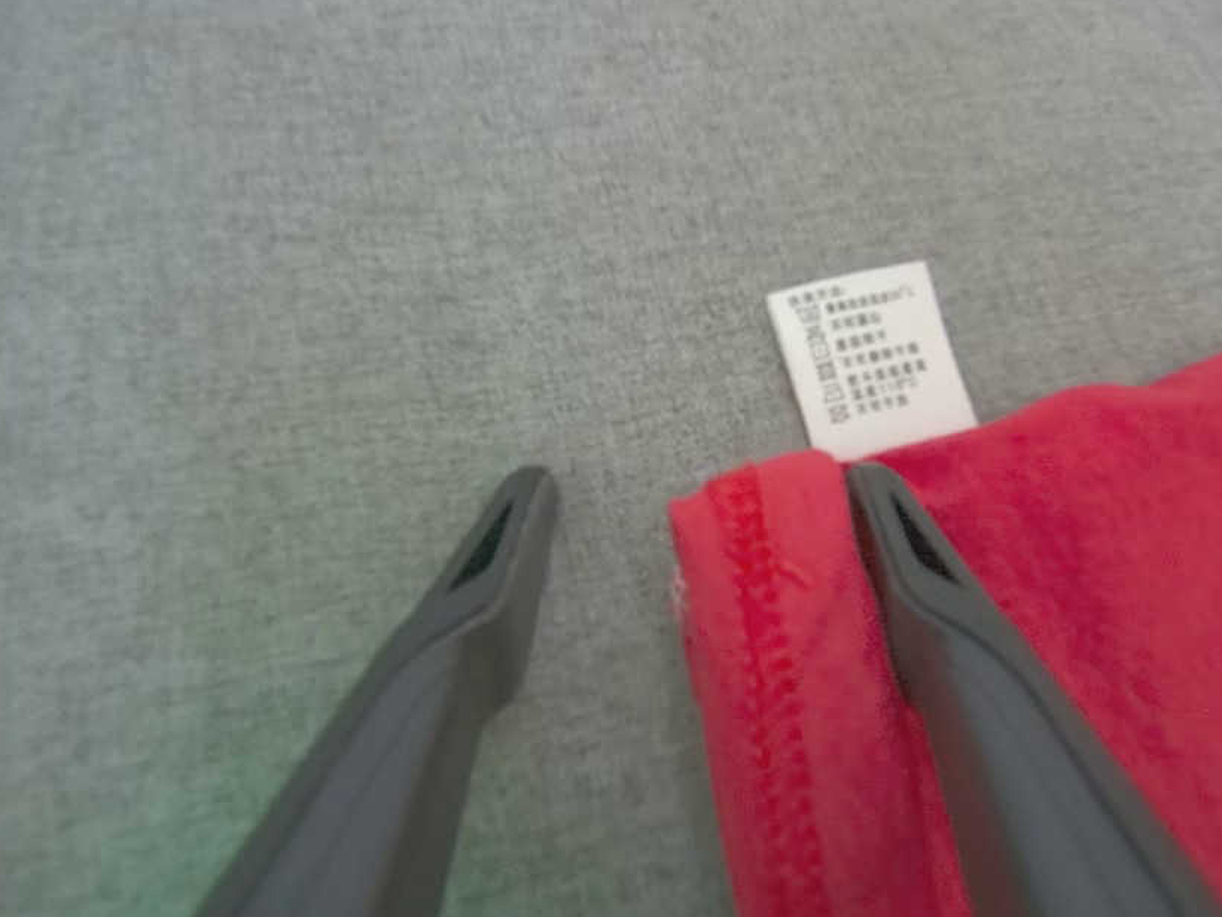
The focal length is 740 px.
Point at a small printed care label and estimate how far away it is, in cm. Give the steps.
Location: (871, 356)
Endpoints: (847, 274), (895, 447)
Span in the image = sqrt((895 - 847)^2 + (447 - 274)^2) = 180 px
Physical span ≈ 2.8 cm
Distance = focal length * physical span / span in the image = 740 * 2.8 / 180 = 11.5 cm
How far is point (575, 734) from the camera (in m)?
0.085
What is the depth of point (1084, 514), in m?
0.102
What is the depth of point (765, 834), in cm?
8.1
